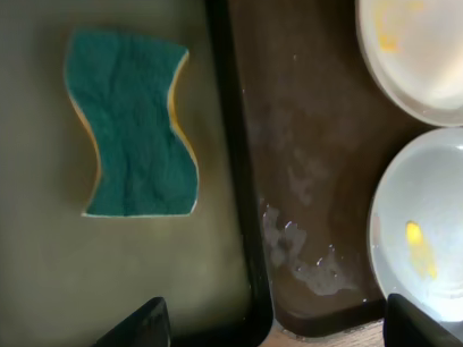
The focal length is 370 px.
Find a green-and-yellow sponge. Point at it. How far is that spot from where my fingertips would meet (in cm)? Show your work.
Where the fingertips would meet: pixel (275, 315), depth ≈ 9.5 cm
Green-and-yellow sponge: pixel (123, 66), depth ≈ 22.6 cm
Forward = object depth - fingertip depth = 22.6 - 9.5 = 13.1 cm
Right of the fingertips ≈ -9.5 cm
Down from the fingertips ≈ -10.7 cm
Distance = sqrt(forward^2 + right^2 + down^2) = sqrt(13.1^2 + (-9.5)^2 + (-10.7)^2) = 19.4 cm
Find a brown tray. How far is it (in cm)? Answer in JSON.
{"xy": [329, 132], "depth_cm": 30.2}
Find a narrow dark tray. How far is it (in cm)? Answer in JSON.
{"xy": [218, 344], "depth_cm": 26.2}
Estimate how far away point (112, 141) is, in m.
0.227
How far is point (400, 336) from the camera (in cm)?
8.3
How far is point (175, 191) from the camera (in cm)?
23.8
